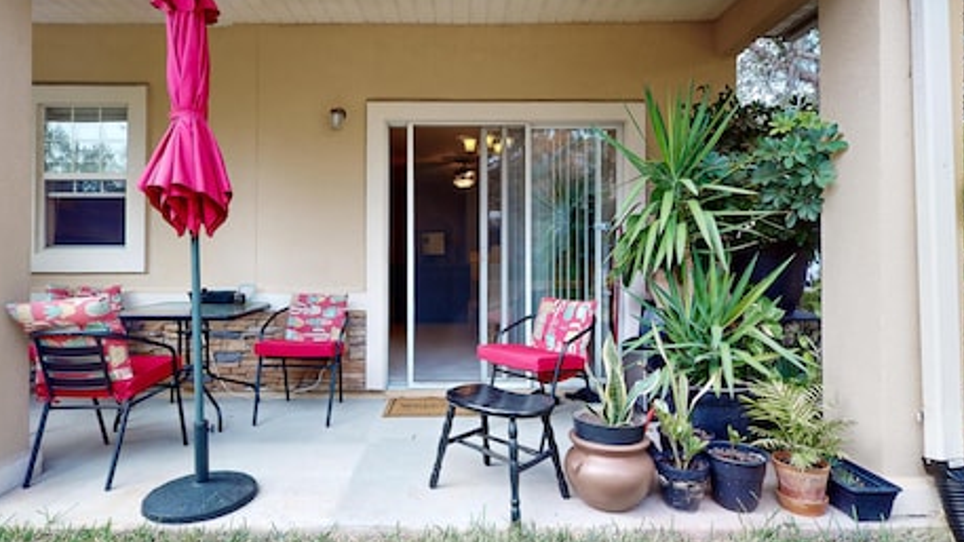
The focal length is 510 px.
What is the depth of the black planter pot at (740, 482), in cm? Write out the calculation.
Edge pixels: (736, 444), (736, 512)
Real size ~ 30.9 cm
Size in the image = 512 - 444 = 68 px
Depth = focal length * real size / size in the image = 510 * 30.9 / 68 = 231.8 cm
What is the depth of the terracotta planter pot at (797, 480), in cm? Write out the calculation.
Edge pixels: (785, 451), (785, 510)
Real size ~ 26.1 cm
Size in the image = 510 - 451 = 59 px
Depth = focal length * real size / size in the image = 510 * 26.1 / 59 = 225.6 cm
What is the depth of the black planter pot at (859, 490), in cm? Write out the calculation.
Edge pixels: (828, 478), (892, 510)
Real size ~ 31.2 cm
Size in the image = sqrt((892 - 828)**2 + (510 - 478)**2) = 72 px
Depth = focal length * real size / size in the image = 510 * 31.2 / 72 = 221.0 cm
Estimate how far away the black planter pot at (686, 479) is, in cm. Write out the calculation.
Edge pixels: (695, 456), (695, 511)
Real size ~ 24.7 cm
Size in the image = 511 - 456 = 55 px
Depth = focal length * real size / size in the image = 510 * 24.7 / 55 = 229.0 cm
